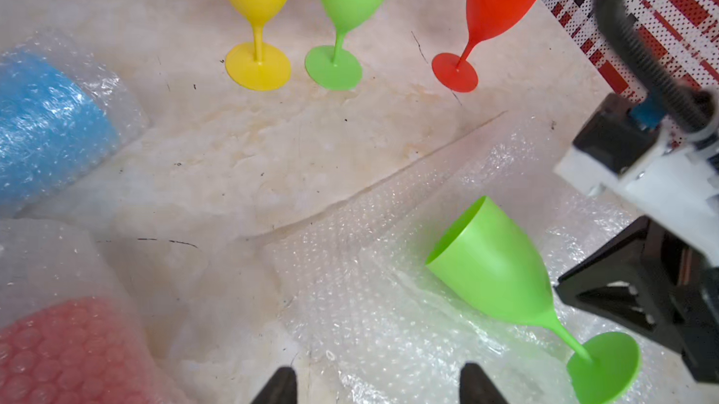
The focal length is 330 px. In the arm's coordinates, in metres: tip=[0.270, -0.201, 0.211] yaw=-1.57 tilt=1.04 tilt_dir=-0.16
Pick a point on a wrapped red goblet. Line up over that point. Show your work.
Wrapped red goblet: pixel (41, 388)
Spot straight below the gripper: (309, 401)
Offset right in the image ~ -0.137 m
Offset up in the image ~ 0.002 m
Image right, in the arm's axes = (cos(yaw), sin(yaw)) = (cos(-1.57), sin(-1.57)) = (0.001, -1.000)
Image up, in the arm's axes = (-sin(yaw), cos(yaw)) = (1.000, 0.001)
Move = offset right * image right + offset up * image up = -0.137 * (0.001, -1.000) + 0.002 * (1.000, 0.001) = (0.002, 0.137) m
New position = tip + move = (0.270, -0.201) + (0.002, 0.137) = (0.272, -0.064) m
Length of the move = sqrt(0.002**2 + 0.137**2) = 0.137 m
Lined up to begin with (within 0.02 m)? 0.137 >= 0.02, so no
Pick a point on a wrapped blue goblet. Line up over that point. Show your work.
Wrapped blue goblet: pixel (4, 129)
Spot straight below the gripper: (309, 401)
Offset right in the image ~ -0.224 m
Offset up in the image ~ 0.142 m
Image right, in the arm's axes = (cos(yaw), sin(yaw)) = (cos(-1.57), sin(-1.57)) = (0.001, -1.000)
Image up, in the arm's axes = (-sin(yaw), cos(yaw)) = (1.000, 0.001)
Move = offset right * image right + offset up * image up = -0.224 * (0.001, -1.000) + 0.142 * (1.000, 0.001) = (0.142, 0.224) m
New position = tip + move = (0.270, -0.201) + (0.142, 0.224) = (0.412, 0.023) m
Length of the move = sqrt(0.142**2 + 0.224**2) = 0.265 m
Lined up to begin with (within 0.02 m)? 0.265 >= 0.02, so no
